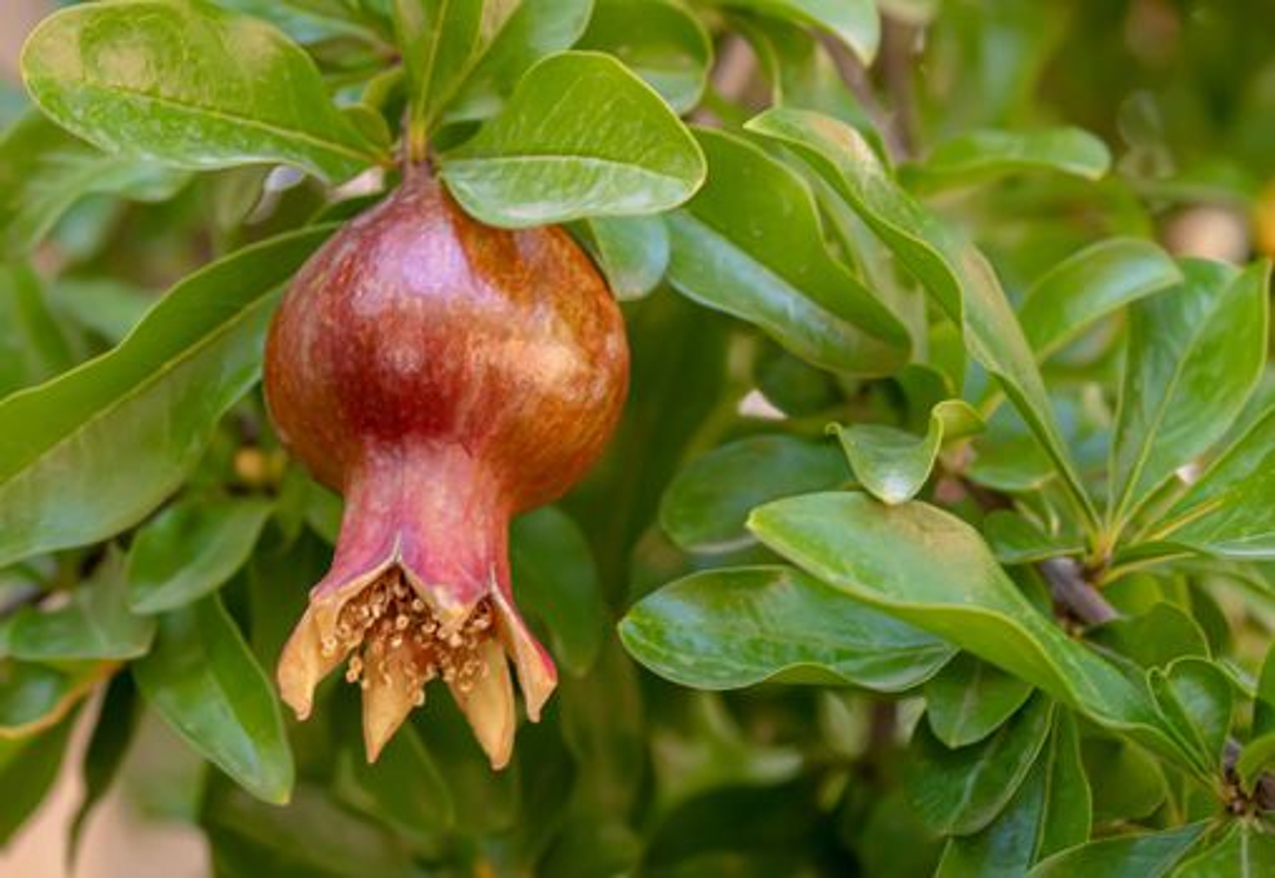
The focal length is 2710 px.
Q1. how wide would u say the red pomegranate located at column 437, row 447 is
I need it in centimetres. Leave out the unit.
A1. 4.0

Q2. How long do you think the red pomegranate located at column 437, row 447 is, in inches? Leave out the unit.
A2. 2.7

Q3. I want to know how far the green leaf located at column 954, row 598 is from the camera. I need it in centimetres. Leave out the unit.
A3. 32.1

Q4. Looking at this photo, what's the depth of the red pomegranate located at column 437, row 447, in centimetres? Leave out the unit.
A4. 33.6

